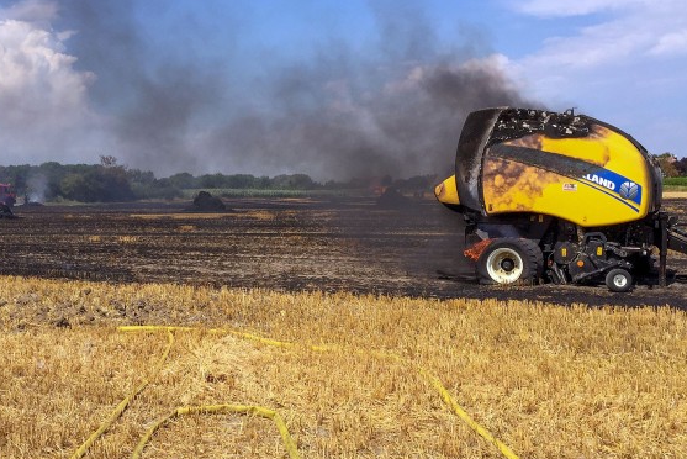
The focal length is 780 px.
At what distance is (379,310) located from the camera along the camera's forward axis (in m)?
12.0

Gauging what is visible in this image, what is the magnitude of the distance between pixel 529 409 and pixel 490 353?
6.68ft

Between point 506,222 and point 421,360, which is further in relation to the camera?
point 506,222

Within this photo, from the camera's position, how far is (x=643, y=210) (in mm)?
13910

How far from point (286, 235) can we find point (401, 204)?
10.1 m

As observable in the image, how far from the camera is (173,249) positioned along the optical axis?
953 inches

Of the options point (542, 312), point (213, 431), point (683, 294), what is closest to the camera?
point (213, 431)

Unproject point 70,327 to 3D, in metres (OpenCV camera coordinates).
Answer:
(-3.79, 1.36, 10.94)

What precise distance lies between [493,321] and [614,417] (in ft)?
14.1

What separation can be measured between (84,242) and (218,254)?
714 centimetres

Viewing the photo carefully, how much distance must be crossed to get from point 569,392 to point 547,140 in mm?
7892

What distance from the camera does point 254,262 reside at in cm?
2052

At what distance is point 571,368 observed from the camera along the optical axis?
27.0ft

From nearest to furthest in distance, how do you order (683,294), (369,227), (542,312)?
(542,312), (683,294), (369,227)

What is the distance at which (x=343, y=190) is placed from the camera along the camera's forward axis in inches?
989

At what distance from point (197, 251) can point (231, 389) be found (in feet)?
53.4

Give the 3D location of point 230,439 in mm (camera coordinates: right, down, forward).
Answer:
(-917, 1702, 6345)

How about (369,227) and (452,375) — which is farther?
(369,227)

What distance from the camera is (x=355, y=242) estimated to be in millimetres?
26445

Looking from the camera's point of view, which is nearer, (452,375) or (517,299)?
(452,375)

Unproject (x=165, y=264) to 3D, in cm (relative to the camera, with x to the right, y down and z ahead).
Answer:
(-455, 90, 2004)

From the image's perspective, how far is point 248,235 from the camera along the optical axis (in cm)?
3017

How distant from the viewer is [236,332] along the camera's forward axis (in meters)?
10.3
